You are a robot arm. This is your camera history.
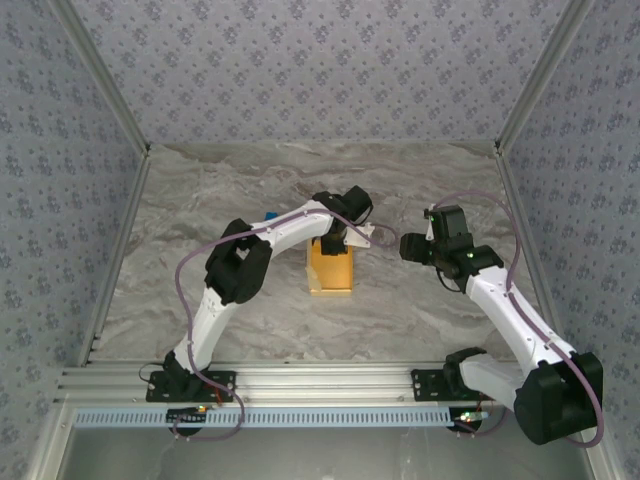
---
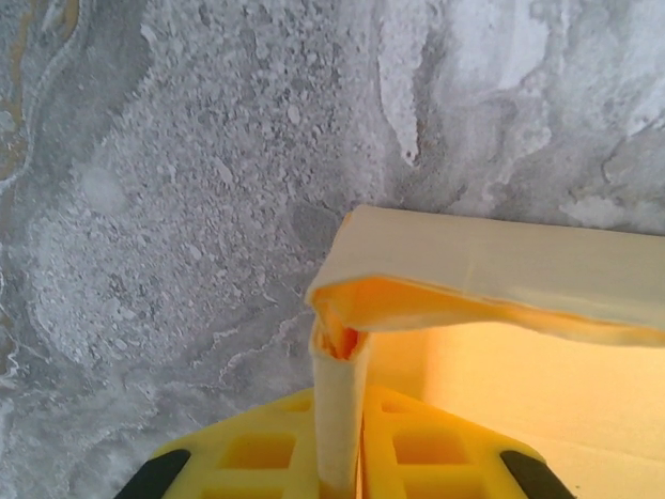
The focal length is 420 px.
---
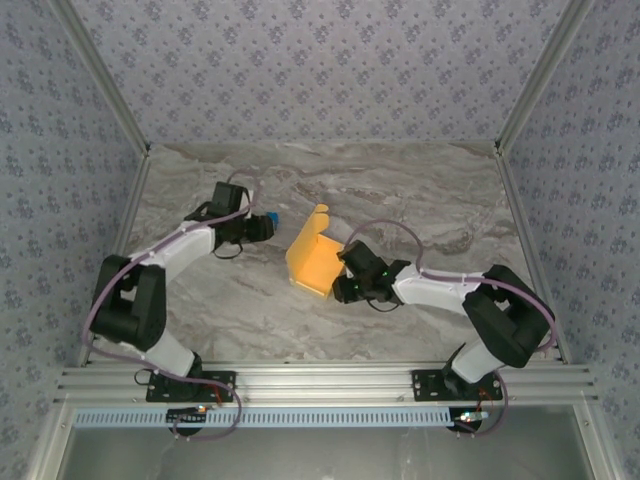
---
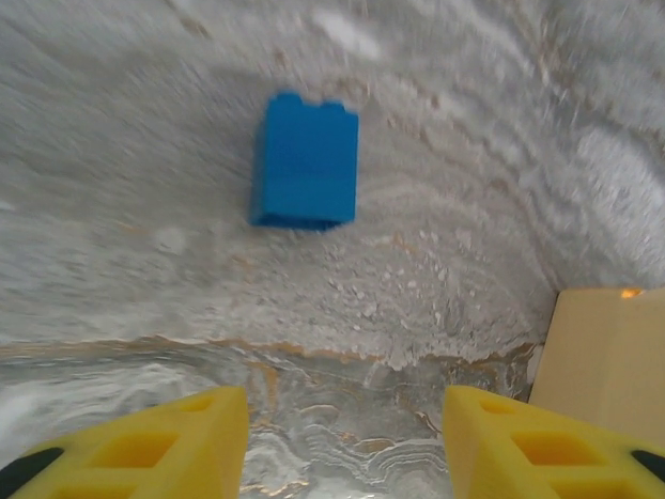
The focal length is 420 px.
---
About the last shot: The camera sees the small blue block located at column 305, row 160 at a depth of 13.8cm.
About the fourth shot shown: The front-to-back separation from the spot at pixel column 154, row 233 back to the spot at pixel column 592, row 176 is 7.2cm.
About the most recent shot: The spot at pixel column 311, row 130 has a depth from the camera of 14.0cm.
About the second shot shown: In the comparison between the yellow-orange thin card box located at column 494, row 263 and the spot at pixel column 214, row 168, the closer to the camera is the yellow-orange thin card box located at column 494, row 263.
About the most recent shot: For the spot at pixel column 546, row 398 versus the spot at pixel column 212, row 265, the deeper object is the spot at pixel column 546, row 398.
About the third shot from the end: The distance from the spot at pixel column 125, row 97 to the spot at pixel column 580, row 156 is 9.0cm.
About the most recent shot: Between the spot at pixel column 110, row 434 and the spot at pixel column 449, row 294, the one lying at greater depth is the spot at pixel column 449, row 294.
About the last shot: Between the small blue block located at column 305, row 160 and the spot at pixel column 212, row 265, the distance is 5.4cm.
